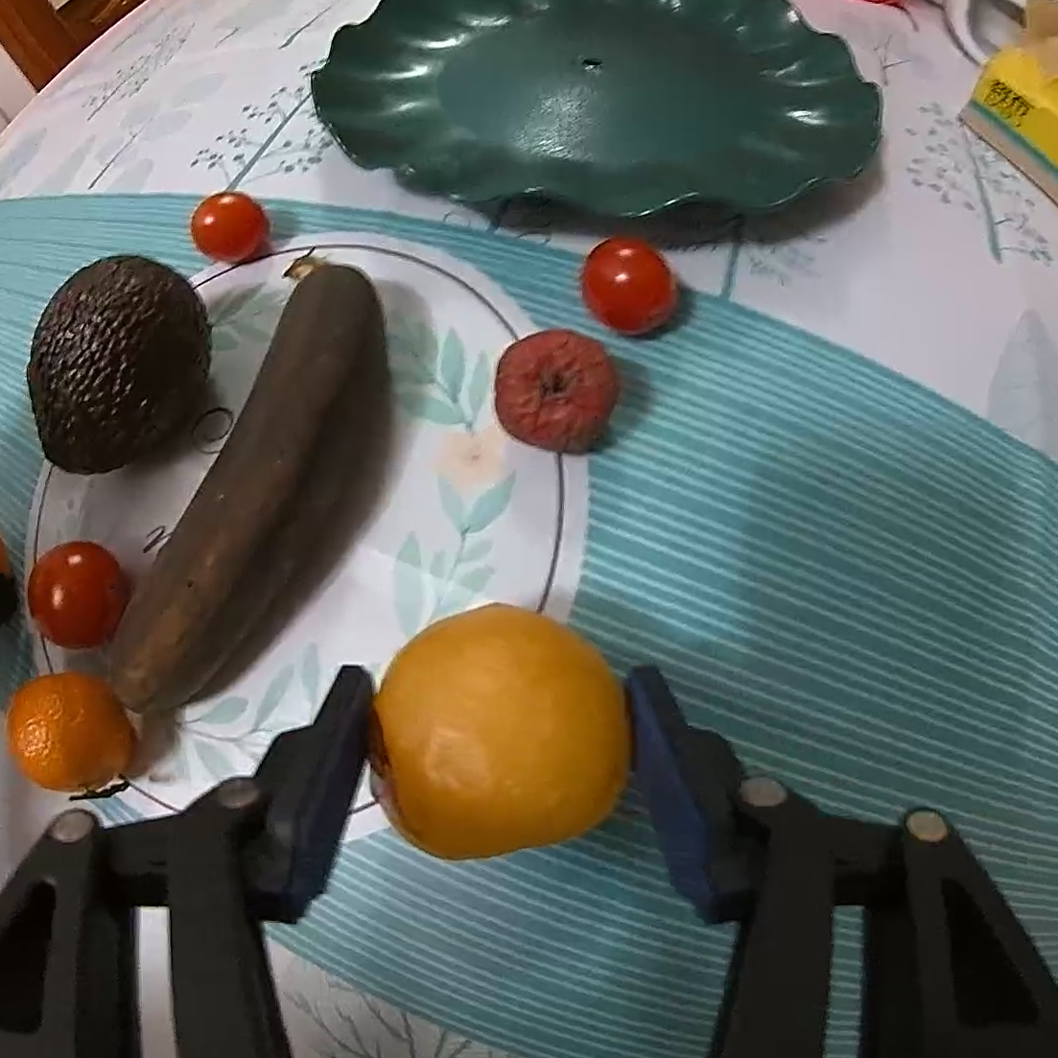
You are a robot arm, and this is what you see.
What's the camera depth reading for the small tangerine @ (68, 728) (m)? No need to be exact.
0.12
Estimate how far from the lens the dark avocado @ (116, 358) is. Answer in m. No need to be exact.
0.13
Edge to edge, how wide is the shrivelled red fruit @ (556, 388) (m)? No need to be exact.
0.03
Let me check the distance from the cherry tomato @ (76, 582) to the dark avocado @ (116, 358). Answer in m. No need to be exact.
0.06
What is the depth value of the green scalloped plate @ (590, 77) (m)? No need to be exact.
0.19
